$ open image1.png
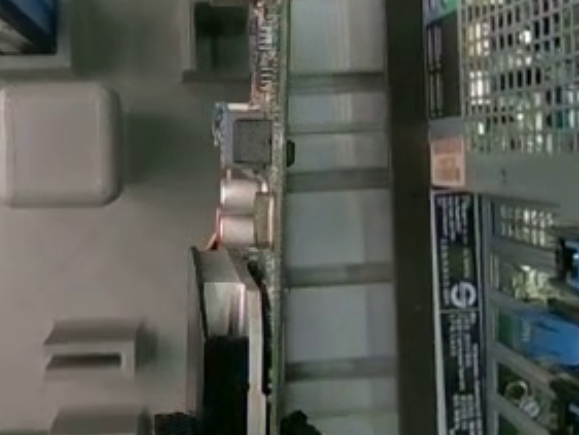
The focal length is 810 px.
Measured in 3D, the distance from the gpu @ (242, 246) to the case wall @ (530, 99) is 11.7 cm.
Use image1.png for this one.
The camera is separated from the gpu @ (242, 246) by 15.2 cm.
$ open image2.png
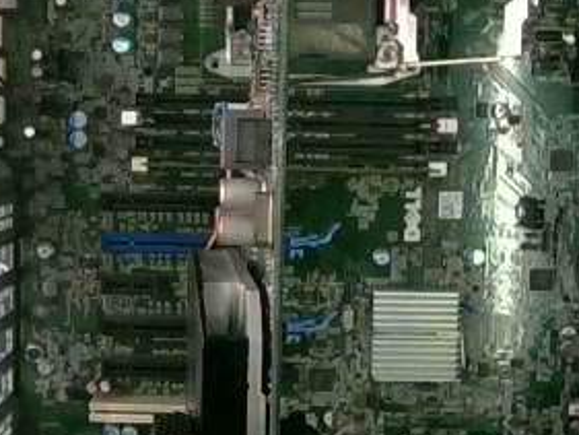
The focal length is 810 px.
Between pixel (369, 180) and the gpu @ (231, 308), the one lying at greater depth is pixel (369, 180).
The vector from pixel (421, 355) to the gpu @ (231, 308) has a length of 27.8 cm.
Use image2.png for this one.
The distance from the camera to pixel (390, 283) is 40.4 cm.
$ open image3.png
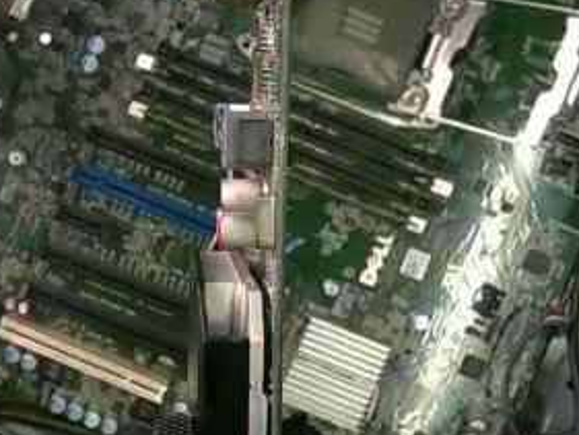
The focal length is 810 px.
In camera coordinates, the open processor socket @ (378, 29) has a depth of 38.7 cm.
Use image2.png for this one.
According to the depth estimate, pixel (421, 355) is 40.3 cm from the camera.
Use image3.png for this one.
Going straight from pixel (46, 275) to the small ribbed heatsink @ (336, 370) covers 14.8 cm.
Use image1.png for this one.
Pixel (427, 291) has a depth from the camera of 33.4 cm.
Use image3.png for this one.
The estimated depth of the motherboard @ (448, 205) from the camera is 39.6 cm.
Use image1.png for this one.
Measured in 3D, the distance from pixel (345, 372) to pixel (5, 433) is 14.1 cm.
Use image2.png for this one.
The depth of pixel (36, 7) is 38.1 cm.
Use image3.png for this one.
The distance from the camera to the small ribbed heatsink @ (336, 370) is 39.6 cm.
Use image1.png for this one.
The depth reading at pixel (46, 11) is 26.8 cm.
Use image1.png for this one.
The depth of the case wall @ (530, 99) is 23.3 cm.
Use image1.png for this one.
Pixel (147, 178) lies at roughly 32.5 cm from the camera.
